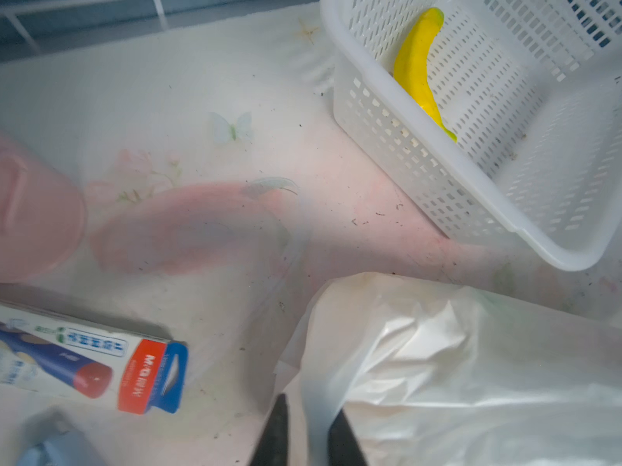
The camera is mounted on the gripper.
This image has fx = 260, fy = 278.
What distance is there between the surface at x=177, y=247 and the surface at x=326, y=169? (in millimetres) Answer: 159
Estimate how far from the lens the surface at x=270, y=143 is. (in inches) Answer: 10.6
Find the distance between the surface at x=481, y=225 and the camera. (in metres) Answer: 0.233
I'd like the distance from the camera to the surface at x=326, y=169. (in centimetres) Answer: 27.5
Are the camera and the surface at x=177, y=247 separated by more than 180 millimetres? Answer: Yes
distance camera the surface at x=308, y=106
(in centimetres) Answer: 28.8
